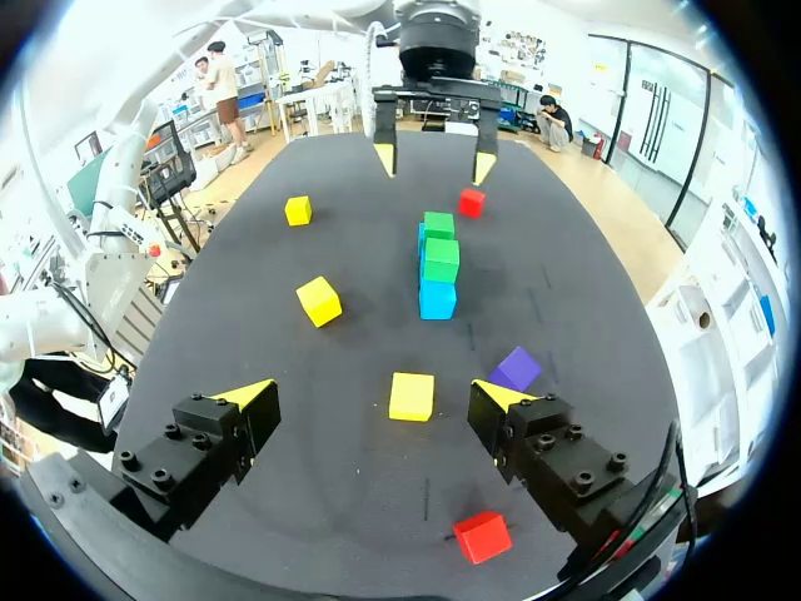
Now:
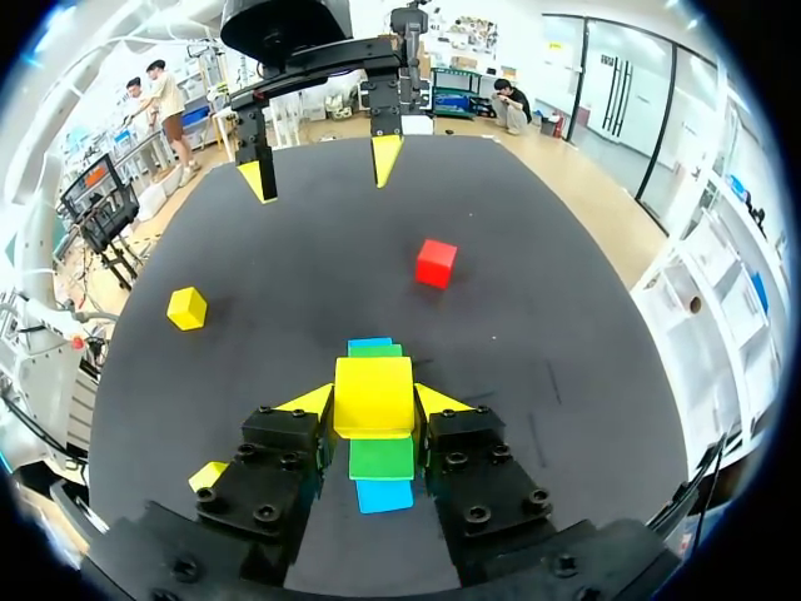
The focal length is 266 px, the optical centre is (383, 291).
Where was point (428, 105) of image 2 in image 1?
[476, 115]
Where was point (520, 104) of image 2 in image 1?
[562, 122]
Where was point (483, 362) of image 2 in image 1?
[499, 256]
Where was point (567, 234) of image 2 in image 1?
[568, 208]
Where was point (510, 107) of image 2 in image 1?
[552, 124]
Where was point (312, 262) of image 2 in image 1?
[391, 197]
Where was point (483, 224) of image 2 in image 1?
[506, 193]
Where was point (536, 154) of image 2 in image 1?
[574, 173]
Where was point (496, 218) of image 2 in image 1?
[516, 191]
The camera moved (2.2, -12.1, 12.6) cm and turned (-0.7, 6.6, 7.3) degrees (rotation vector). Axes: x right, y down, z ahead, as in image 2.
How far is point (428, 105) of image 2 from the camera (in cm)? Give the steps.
Match in image 1: (476, 115)
Lens distortion: too large to triangulate
Estimated depth ≈ 292.3 cm
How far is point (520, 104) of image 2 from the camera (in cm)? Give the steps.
Match in image 1: (562, 122)
Lens distortion: too large to triangulate
Estimated depth ≈ 244.2 cm
